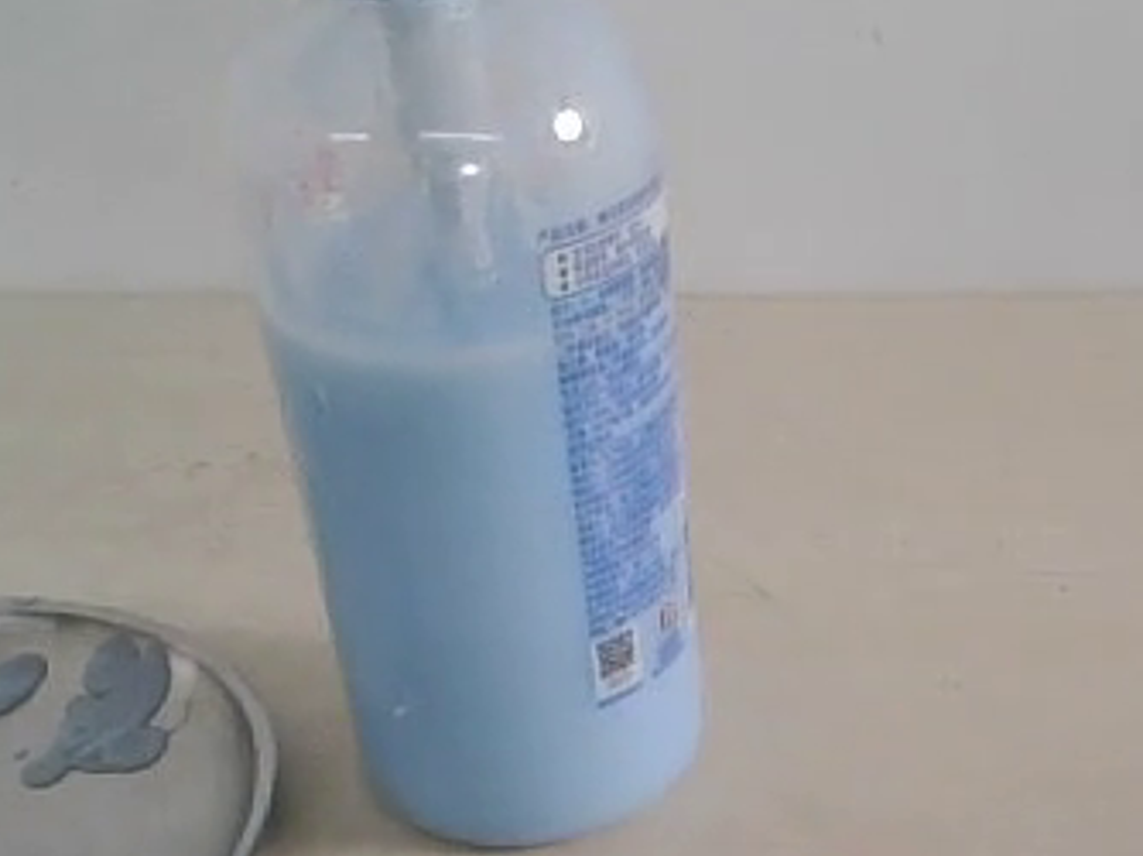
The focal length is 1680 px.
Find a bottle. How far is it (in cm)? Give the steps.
Location: (439, 124)
Endpoints: (277, 396), (672, 335)
Span in pixels = sqrt((672 - 277)^2 + (396 - 335)^2) = 400 px
Physical span ≈ 8.2 cm
Distance = focal length * physical span / span in pixels = 1680 * 8.2 / 400 = 34.4 cm
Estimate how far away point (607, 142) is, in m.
0.330
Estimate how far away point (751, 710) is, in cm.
44.1
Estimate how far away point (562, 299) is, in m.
0.330
